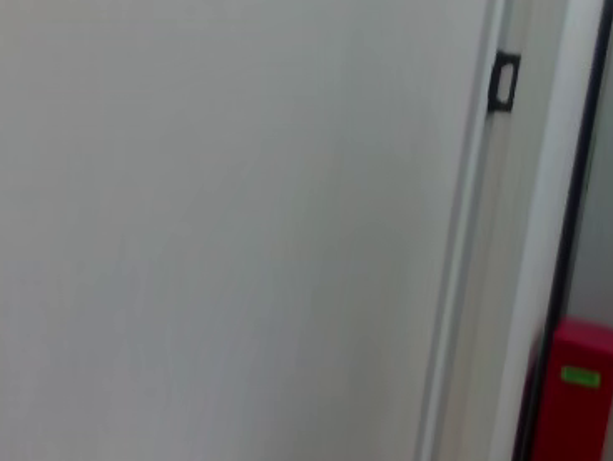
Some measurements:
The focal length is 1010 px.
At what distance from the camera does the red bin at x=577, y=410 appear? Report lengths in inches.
101.0 inches

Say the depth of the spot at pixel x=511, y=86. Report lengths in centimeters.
181.8 centimeters

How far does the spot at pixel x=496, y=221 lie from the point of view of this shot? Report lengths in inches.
72.5 inches

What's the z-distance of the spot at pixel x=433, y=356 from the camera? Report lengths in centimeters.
122.5 centimeters

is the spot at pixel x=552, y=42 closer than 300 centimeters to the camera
yes

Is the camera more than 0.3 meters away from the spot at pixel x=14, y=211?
yes

